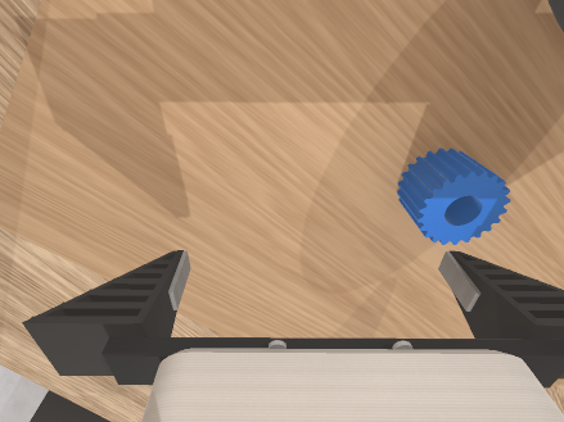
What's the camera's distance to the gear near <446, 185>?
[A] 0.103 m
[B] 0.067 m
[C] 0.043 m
A
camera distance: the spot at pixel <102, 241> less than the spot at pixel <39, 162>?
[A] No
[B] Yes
A
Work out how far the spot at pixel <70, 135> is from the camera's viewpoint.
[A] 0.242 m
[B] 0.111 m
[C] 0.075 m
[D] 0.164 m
B
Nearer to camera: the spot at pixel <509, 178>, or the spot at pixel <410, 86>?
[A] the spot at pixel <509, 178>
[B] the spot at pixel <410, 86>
B
